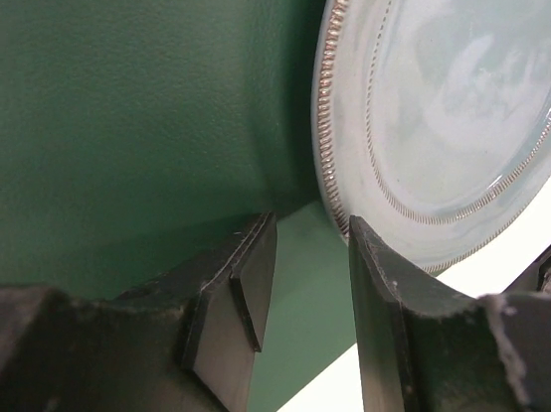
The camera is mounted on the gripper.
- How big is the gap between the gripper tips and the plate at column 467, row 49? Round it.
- 10 cm.
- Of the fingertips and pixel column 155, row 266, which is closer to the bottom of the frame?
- Pixel column 155, row 266.
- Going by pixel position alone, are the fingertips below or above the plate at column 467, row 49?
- Below.
